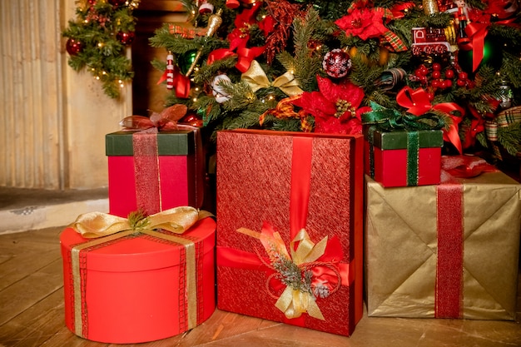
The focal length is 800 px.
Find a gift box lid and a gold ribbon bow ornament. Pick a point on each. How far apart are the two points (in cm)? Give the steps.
Gift box lid: pixel (140, 250), depth ≈ 153.0 cm
Gold ribbon bow ornament: pixel (295, 270), depth ≈ 158.1 cm
Gap across the image ≈ 30.0 cm
Depth gap = 158.1 - 153.0 = 5.1 cm
Total distance = √(gap across the image² + depth gap²) = √(30.0² + 5.1²) = 30.4 cm
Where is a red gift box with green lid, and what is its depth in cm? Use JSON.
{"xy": [404, 156], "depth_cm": 157.5}
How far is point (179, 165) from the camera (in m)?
1.669
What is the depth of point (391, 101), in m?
1.788
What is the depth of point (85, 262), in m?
1.532
